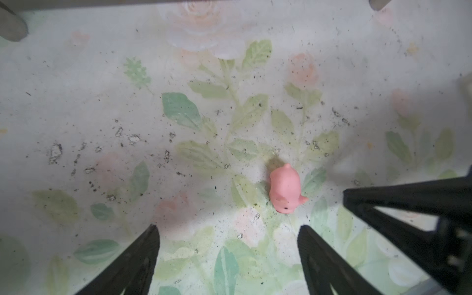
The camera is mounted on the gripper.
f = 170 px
need width of the tiny pink plastic pig near <286, 196>
Give it in centimeters.
3.4 centimetres
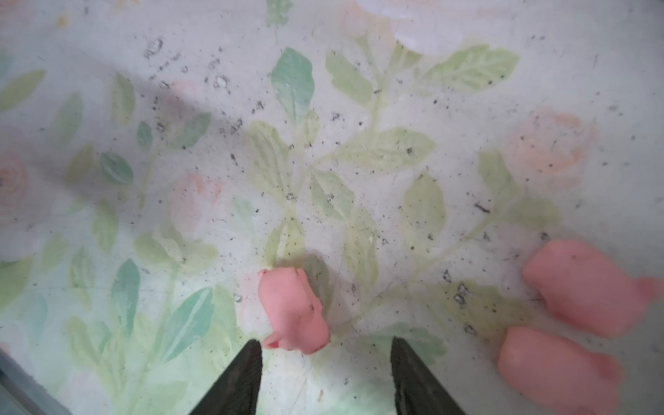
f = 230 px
need width of the pink pig near <289, 300>
Give it in centimeters.
2.9 centimetres
